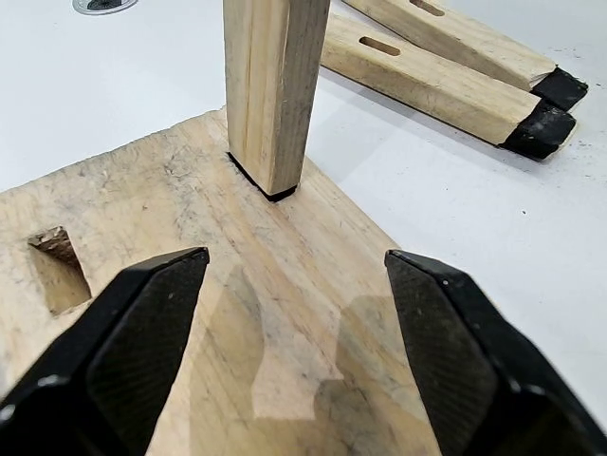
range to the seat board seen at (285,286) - 12.0 cm
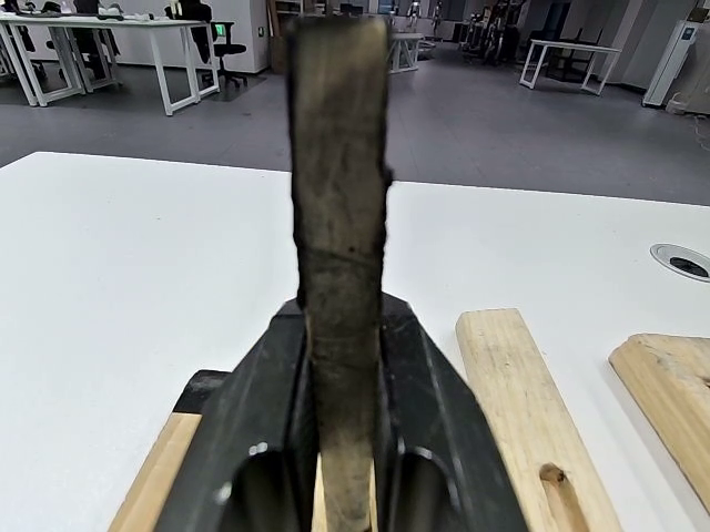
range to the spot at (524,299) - 24.8 cm
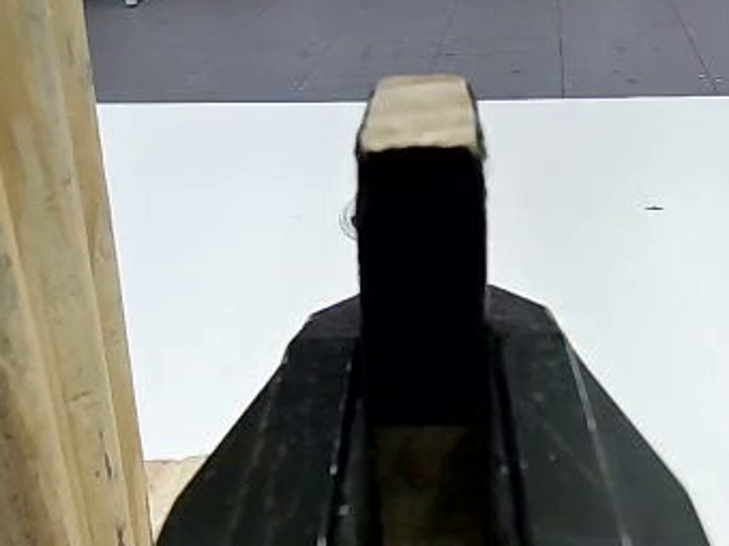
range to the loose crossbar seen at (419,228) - 6.4 cm
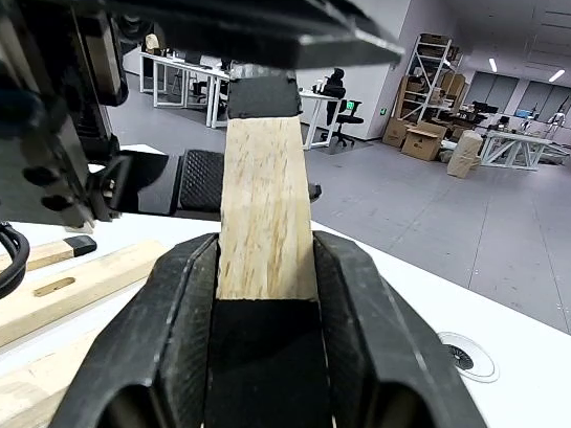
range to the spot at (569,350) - 35.8 cm
